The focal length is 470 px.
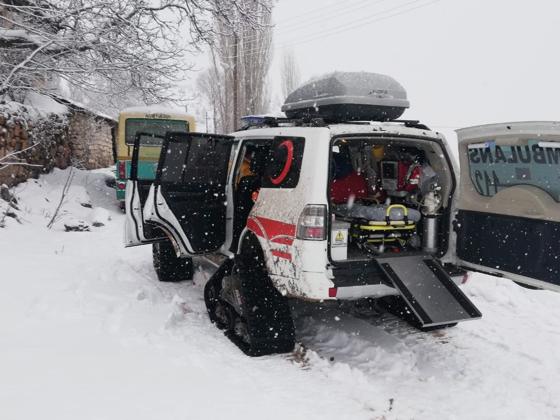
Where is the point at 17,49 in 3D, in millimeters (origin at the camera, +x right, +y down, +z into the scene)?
(-5114, -3131, 9265)

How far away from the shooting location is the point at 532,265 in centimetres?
382

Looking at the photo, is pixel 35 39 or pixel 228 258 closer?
pixel 228 258

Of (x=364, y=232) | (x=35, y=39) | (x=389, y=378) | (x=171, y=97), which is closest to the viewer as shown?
(x=389, y=378)

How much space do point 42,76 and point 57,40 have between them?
1.39 m

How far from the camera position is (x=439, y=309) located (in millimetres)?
3891

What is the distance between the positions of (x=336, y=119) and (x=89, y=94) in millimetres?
8356

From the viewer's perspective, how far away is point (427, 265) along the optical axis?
4.30 meters

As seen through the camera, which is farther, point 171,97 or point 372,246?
point 171,97

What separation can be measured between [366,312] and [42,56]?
8.12 metres

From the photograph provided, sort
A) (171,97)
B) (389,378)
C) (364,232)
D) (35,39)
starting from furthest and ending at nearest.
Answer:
(171,97)
(35,39)
(364,232)
(389,378)

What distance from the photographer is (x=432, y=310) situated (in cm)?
386

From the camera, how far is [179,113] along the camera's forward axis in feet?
48.1

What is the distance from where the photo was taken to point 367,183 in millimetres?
5543

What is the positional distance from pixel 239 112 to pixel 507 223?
23.2 metres

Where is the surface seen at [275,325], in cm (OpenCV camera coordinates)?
(-4, 105, 426)

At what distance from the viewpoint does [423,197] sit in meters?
4.83

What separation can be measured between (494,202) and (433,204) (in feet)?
2.15

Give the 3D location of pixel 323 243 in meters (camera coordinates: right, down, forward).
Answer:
(0.34, 0.27, 3.68)

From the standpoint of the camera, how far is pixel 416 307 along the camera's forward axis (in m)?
3.82

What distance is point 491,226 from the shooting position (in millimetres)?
4145

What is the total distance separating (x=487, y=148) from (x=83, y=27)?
8168 mm

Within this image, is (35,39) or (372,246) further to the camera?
(35,39)
